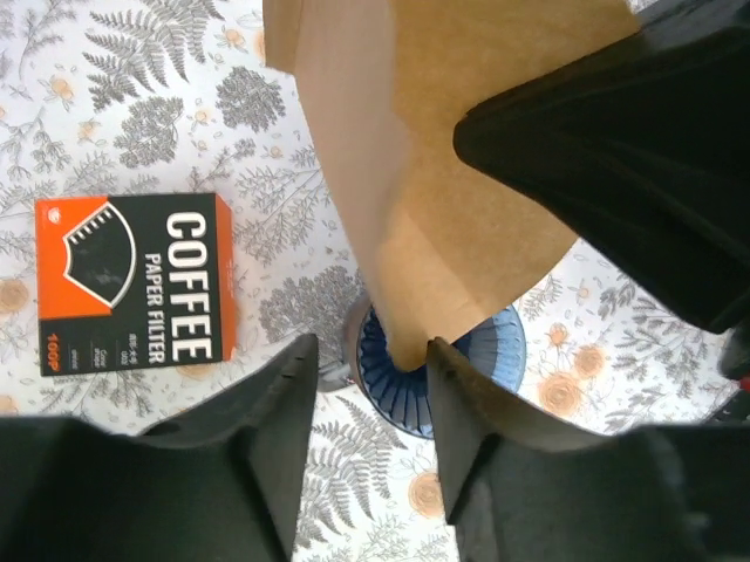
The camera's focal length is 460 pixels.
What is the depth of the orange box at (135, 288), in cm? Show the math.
Actual size ≈ 12.6 cm
Opposite edges: (132, 195), (138, 367)
Size in the image = √((138 - 132)² + (367 - 195)²) = 172 px
Depth = focal length · actual size / size in the image = 460 · 12.6 / 172 = 33.7 cm
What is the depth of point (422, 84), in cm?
11.4
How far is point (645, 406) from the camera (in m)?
0.427
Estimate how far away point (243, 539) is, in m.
0.069
